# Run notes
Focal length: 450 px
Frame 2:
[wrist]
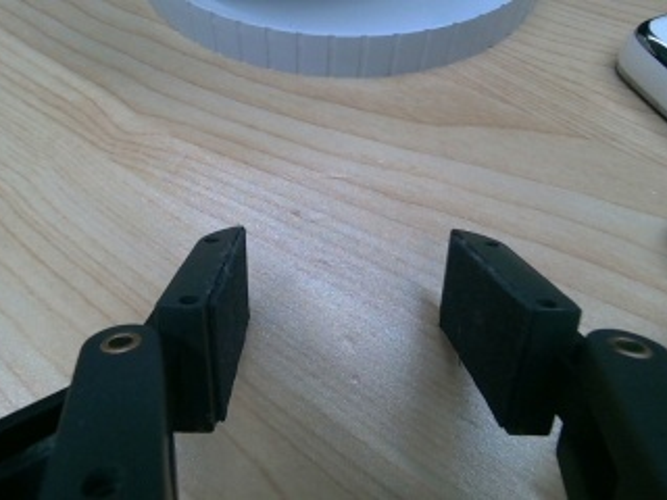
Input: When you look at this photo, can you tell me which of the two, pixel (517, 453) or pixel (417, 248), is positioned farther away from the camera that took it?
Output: Pixel (417, 248).
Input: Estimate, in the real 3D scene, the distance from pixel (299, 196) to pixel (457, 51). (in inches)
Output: 3.1 inches.
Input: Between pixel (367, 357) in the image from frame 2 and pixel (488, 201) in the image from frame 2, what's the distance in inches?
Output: 2.3 inches.
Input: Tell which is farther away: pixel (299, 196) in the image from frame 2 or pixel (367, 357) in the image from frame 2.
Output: Pixel (299, 196) in the image from frame 2.
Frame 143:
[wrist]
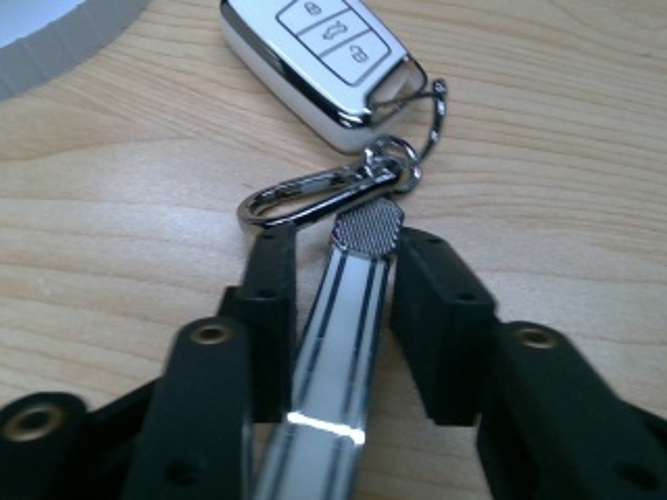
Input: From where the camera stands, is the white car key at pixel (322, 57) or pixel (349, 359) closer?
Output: Pixel (349, 359).
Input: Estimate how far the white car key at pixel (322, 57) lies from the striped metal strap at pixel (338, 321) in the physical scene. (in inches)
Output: 3.0 inches.
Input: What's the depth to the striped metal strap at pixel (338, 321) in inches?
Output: 3.3 inches.
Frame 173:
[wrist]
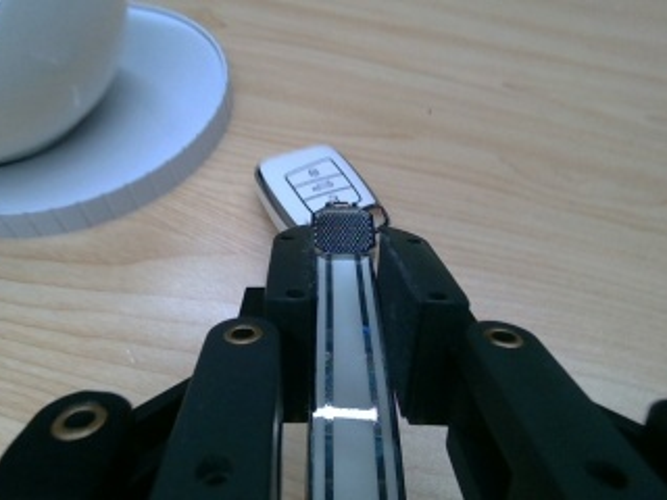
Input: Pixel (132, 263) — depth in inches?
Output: 7.0 inches.
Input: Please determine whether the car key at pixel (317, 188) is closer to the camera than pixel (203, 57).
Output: Yes.
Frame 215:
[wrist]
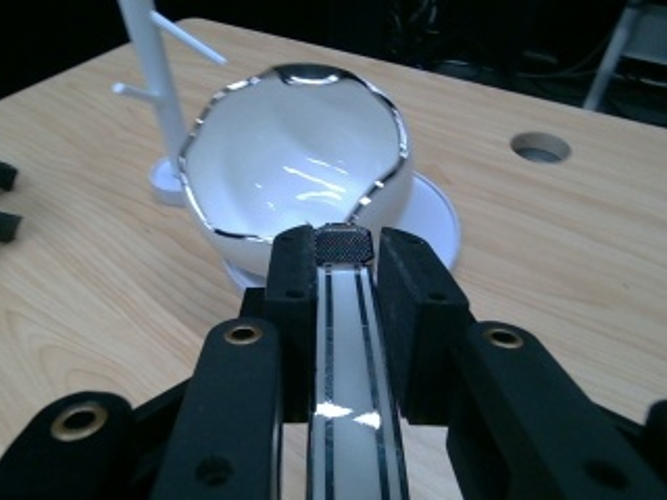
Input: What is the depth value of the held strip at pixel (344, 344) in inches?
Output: 3.4 inches.
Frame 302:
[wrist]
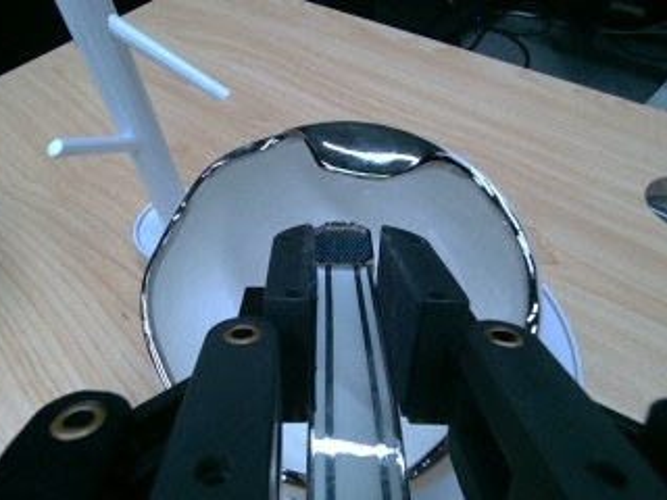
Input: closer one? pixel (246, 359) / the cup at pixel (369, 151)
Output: Pixel (246, 359).
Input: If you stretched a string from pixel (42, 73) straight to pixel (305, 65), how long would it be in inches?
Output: 10.1 inches.
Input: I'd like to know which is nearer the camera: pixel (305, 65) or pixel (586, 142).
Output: Pixel (586, 142).
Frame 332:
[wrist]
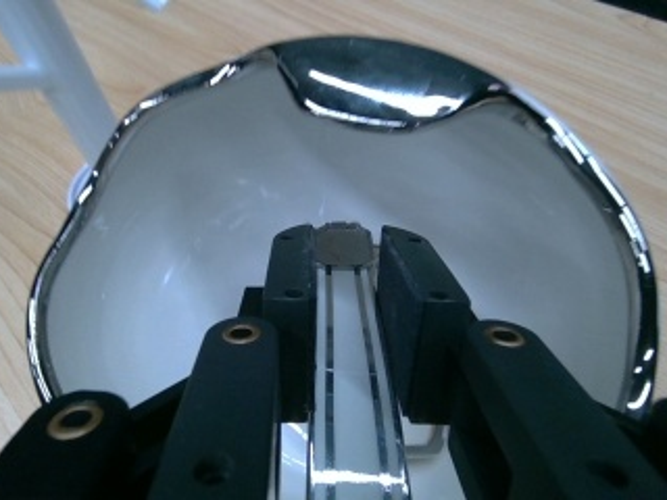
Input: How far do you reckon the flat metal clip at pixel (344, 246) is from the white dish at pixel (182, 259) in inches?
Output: 2.2 inches.
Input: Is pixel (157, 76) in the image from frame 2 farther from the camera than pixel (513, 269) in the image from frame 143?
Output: Yes.
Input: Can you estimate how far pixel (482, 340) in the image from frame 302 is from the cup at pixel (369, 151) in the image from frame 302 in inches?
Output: 3.4 inches.
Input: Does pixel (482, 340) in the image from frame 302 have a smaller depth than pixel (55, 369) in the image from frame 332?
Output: Yes.
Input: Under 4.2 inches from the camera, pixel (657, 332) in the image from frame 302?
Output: No.
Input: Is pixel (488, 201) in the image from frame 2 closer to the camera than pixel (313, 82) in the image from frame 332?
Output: No.
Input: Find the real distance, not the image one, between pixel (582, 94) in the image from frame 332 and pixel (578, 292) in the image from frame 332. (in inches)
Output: 8.0 inches.
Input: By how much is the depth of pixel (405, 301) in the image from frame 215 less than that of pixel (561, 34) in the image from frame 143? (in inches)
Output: 3.0 inches.
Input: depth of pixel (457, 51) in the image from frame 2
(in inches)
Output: 6.0 inches.
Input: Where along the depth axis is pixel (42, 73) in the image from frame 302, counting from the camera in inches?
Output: 16.5 inches.
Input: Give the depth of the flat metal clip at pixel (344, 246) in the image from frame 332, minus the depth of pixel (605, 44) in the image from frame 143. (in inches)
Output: -1.3 inches.
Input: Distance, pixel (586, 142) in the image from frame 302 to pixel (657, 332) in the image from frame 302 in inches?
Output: 5.7 inches.
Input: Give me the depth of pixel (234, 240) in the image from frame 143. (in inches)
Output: 4.6 inches.
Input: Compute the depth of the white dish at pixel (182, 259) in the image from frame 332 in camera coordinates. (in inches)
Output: 5.7 inches.
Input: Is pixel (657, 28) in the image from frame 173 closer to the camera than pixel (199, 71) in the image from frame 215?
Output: Yes.
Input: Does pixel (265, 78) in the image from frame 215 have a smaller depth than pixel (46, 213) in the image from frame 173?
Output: No.
